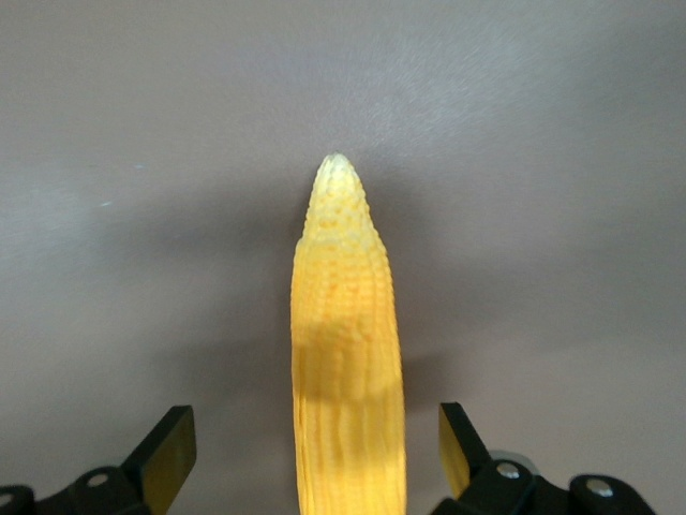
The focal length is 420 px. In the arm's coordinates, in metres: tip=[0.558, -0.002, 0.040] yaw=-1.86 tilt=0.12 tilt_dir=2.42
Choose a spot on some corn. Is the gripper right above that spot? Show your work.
Corn: pixel (348, 410)
Spot straight below the gripper: (318, 410)
Offset right in the picture: about 0.012 m
Offset up in the picture: about 0.006 m
Picture right, in the arm's axes = (cos(yaw), sin(yaw)) = (cos(-1.86), sin(-1.86)) = (-0.285, -0.958)
Picture up, in the arm's axes = (-sin(yaw), cos(yaw)) = (0.958, -0.285)
Move = offset right * picture right + offset up * picture up = 0.012 * (-0.285, -0.958) + 0.006 * (0.958, -0.285) = (0.002, -0.013) m
Target = tip + move = (0.558, -0.002) + (0.002, -0.013) = (0.560, -0.015) m
Distance to move = sqrt(0.002^2 + (-0.013)^2) = 0.013 m
Lined up (within 0.02 m)? 0.013 < 0.02, so yes
